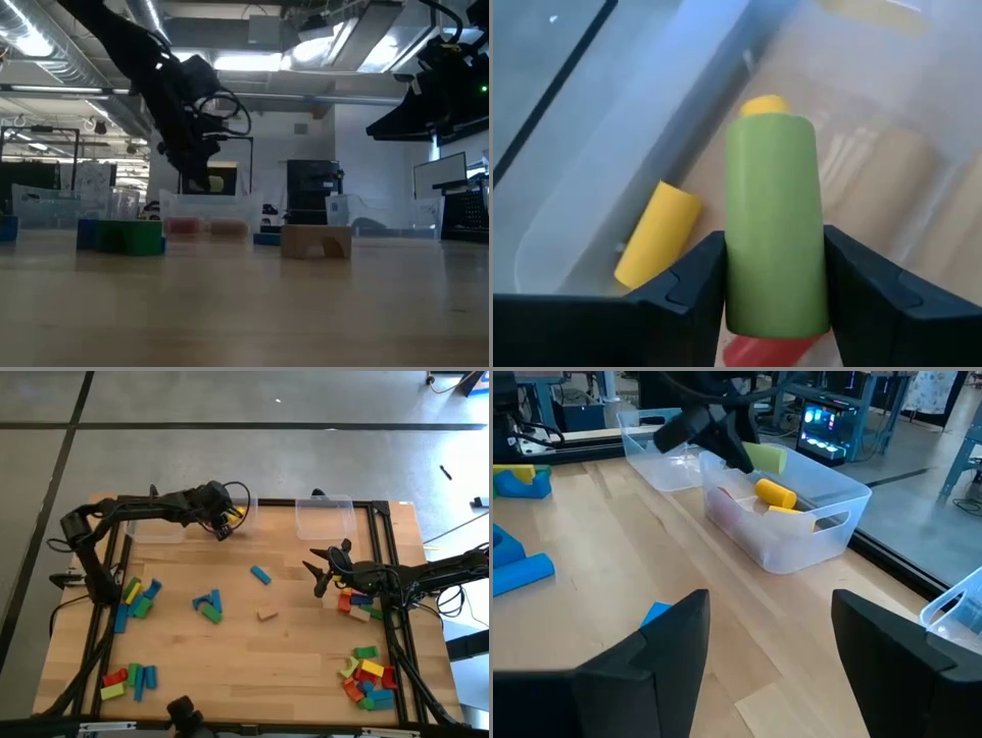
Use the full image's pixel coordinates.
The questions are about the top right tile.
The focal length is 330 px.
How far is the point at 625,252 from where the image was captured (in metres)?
0.185

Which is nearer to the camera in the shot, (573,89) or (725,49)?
(725,49)

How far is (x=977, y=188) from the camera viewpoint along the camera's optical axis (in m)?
0.177

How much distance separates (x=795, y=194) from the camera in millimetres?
89

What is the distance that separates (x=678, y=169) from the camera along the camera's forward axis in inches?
8.51

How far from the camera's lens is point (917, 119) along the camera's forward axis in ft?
0.636

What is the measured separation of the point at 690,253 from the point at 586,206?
0.141 metres

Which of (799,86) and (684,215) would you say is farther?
(799,86)

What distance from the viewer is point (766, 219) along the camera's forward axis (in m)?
0.087

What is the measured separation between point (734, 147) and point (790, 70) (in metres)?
0.145

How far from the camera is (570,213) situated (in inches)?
7.85

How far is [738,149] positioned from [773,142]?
10 mm

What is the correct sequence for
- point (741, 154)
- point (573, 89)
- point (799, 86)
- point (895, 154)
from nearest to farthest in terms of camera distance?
point (741, 154)
point (895, 154)
point (799, 86)
point (573, 89)

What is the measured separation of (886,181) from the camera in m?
0.166

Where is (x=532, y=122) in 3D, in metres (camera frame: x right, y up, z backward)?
(-0.934, 0.281, -1.466)

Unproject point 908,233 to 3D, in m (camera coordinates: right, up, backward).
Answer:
(0.093, -0.027, -0.180)

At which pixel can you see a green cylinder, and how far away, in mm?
(774,234), 86 mm
